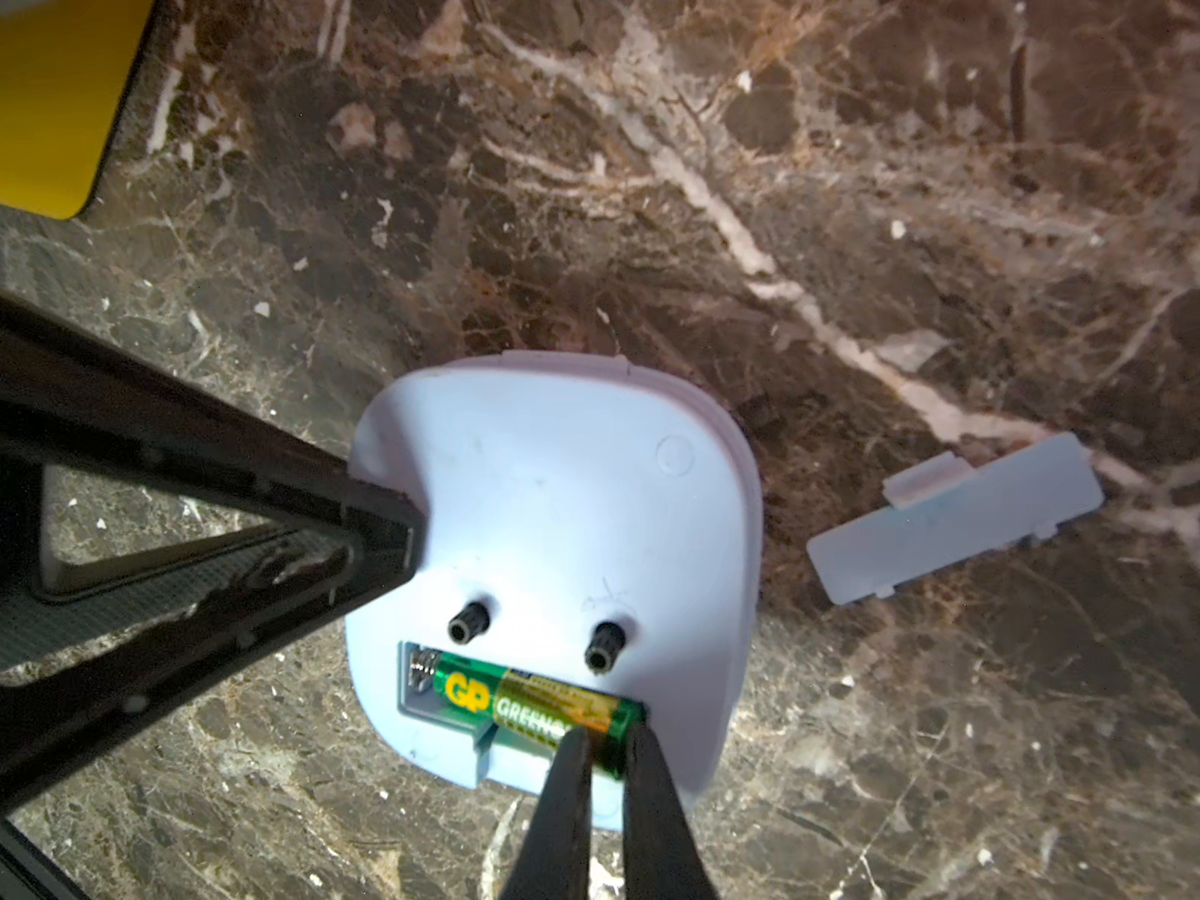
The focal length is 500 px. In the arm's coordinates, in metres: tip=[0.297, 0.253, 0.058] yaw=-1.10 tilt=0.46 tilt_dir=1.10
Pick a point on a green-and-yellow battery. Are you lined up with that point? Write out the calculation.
Green-and-yellow battery: pixel (541, 707)
Spot straight below the gripper: (651, 644)
Offset right in the picture ≈ -0.014 m
Offset up in the picture ≈ 0.004 m
Picture right, in the arm's axes = (cos(yaw), sin(yaw)) = (cos(-1.10), sin(-1.10)) = (0.454, -0.891)
Picture up, in the arm's axes = (-sin(yaw), cos(yaw)) = (0.891, 0.454)
Move = offset right * picture right + offset up * picture up = -0.014 * (0.454, -0.891) + 0.004 * (0.891, 0.454) = (-0.003, 0.014) m
Target = tip + move = (0.297, 0.253) + (-0.003, 0.014) = (0.294, 0.267) m
Distance to move = sqrt((-0.003)^2 + 0.014^2) = 0.014 m
Lined up (within 0.02 m)? 0.014 < 0.02, so yes
